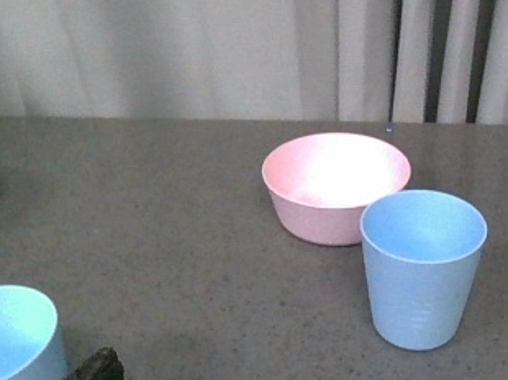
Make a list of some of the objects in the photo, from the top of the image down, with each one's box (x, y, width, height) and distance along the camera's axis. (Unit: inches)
- pink bowl: [262, 133, 149, 113]; 22.6 in
- light blue cup: [361, 190, 126, 161]; 17.3 in

